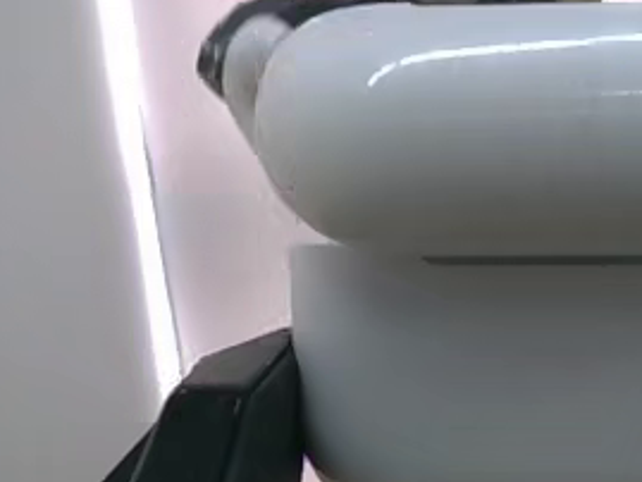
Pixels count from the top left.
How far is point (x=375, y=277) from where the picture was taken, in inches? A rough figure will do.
Approximately 3 inches.
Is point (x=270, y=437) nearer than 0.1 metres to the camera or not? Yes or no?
Yes
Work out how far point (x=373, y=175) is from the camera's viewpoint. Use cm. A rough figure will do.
Depth: 8 centimetres.
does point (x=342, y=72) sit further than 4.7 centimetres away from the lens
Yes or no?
Yes
